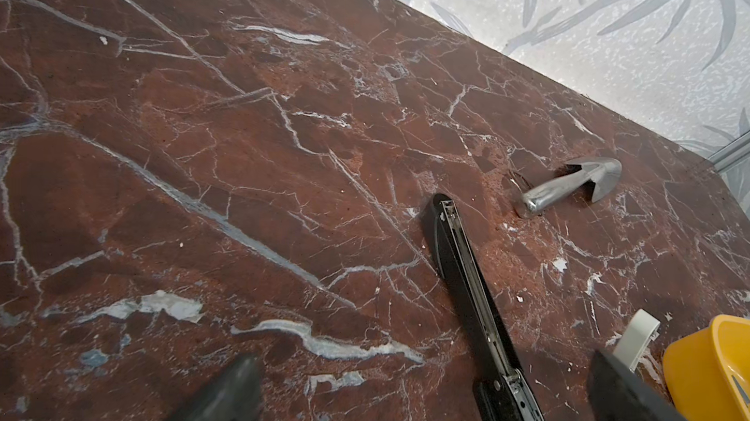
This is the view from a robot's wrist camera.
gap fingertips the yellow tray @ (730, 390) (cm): 33.3
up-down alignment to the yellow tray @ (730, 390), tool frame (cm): 18.7 down
